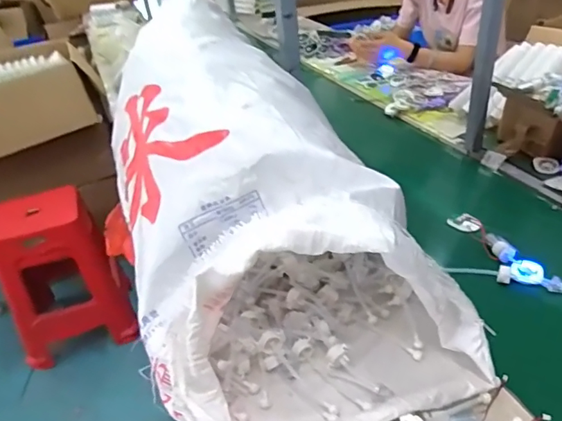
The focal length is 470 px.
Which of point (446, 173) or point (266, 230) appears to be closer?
point (266, 230)

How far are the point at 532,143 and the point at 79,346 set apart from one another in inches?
69.60

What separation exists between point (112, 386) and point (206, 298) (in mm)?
1391

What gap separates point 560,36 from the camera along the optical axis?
153.6cm

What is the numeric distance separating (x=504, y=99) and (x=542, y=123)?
0.169m

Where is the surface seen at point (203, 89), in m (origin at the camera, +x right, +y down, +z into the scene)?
(-0.117, -0.178, 0.750)

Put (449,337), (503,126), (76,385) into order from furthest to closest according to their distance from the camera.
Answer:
(76,385)
(503,126)
(449,337)

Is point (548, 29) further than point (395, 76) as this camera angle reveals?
No

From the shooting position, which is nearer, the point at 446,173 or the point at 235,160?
the point at 235,160

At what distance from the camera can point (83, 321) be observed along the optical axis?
1.926 metres

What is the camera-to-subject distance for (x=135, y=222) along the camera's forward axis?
728 millimetres

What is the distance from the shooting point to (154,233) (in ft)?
2.157

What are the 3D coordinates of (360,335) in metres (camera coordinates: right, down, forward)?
(0.113, 0.179, 0.656)

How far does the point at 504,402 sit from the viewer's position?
0.533 m

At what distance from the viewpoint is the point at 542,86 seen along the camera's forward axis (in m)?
1.095

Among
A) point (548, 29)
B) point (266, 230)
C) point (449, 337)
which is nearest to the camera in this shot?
point (266, 230)

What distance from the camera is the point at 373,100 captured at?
1632 millimetres

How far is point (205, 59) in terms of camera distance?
81.2 centimetres

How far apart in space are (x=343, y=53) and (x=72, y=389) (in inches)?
69.92

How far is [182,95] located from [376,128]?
85.9 cm

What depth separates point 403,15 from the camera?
7.448 feet

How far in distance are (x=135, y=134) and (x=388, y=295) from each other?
1.533 ft

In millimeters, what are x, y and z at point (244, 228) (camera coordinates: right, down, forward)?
(-41, 22, 528)
